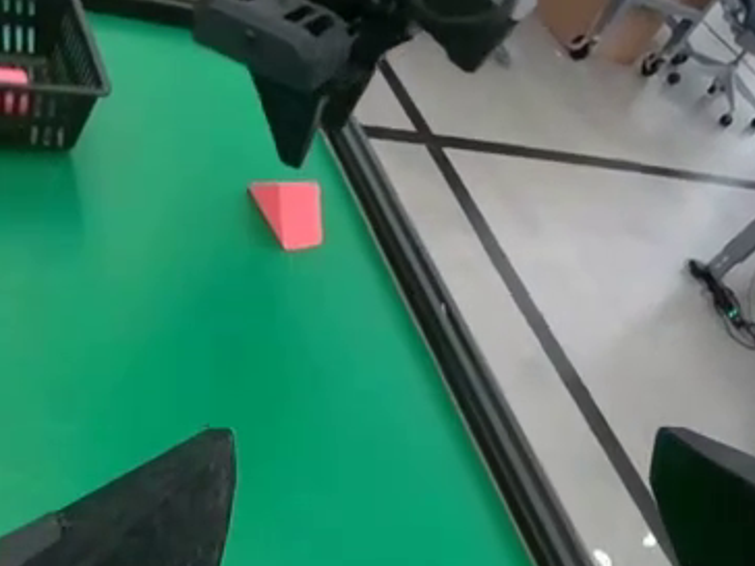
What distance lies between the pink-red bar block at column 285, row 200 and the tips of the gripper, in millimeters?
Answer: I estimate 333 millimeters.
